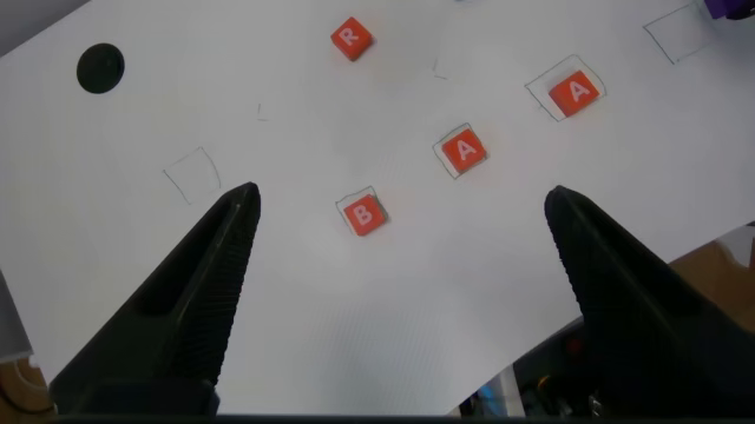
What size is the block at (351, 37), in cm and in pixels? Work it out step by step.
Real size ≈ 3.3 cm
Opposite edges: (340, 27), (364, 50)
Size in pixels = √((364 − 340)² + (50 − 27)²) = 33 px
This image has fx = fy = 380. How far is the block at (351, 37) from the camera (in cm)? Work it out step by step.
Distance = focal length × real size ÷ size in pixels = 380 × 3.3 ÷ 33 = 38.0 cm
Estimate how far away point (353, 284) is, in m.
0.368
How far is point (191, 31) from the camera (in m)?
0.417
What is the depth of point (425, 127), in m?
0.375
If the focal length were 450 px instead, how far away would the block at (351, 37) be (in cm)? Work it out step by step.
Distance = focal length × real size ÷ size in pixels = 450 × 3.3 ÷ 33 = 45.0 cm
